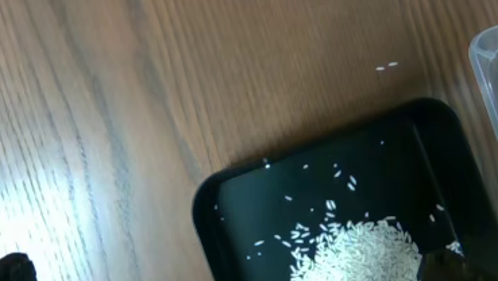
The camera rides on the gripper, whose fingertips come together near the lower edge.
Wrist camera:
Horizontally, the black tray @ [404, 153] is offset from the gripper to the right.
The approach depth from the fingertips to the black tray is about 20.8cm.
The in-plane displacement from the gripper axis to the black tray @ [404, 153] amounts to 13.2cm right and 9.1cm down.
